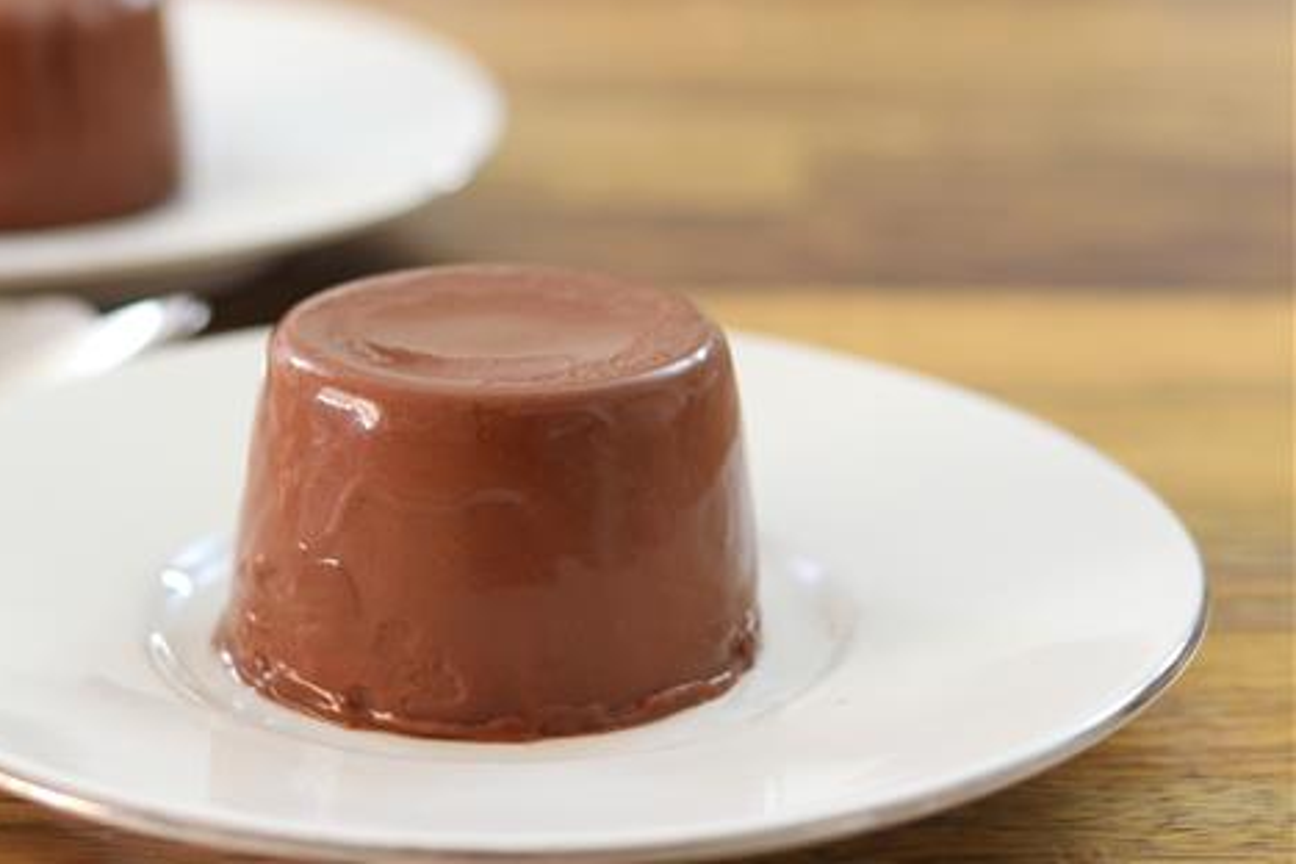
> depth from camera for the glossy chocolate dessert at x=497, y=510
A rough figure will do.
23 in
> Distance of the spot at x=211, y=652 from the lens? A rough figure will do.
24 in
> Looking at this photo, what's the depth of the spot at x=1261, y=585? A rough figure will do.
26 in
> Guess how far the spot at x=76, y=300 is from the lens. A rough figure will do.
30 in
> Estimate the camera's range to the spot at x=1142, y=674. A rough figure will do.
22 in
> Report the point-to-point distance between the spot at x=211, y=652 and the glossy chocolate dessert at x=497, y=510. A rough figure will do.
2 in
